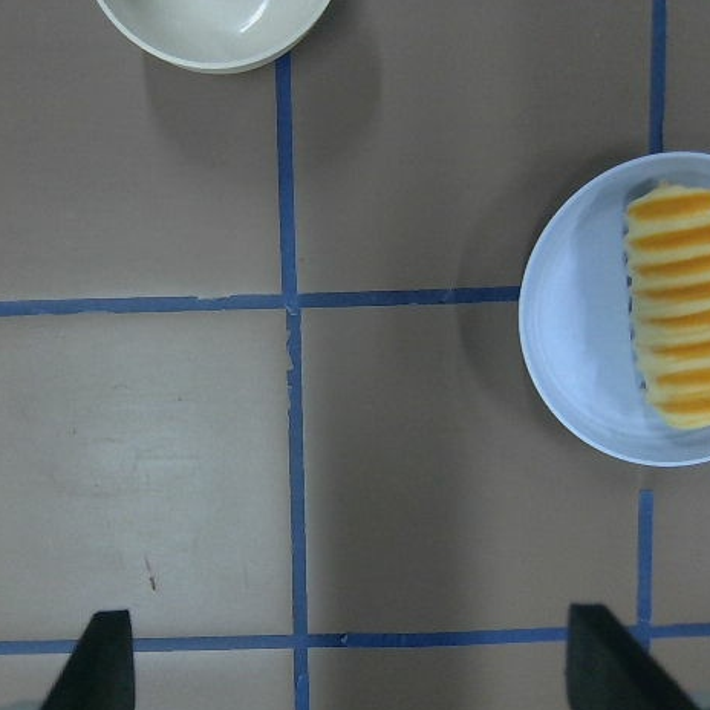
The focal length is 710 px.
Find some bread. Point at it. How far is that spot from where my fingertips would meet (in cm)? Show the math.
Where the fingertips would meet: pixel (345, 621), depth ≈ 16.0 cm
Bread: pixel (686, 296), depth ≈ 43.3 cm
Forward = object depth - fingertip depth = 43.3 - 16.0 = 27.3 cm
Right of the fingertips ≈ 22.9 cm
Down from the fingertips ≈ -10.1 cm
Total distance = √(forward² + right² + down²) = √(27.3² + 22.9² + (-10.1)²) = 37.0 cm
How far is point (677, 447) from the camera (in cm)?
47.1
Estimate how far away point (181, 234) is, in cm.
47.4
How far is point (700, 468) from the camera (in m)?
0.489
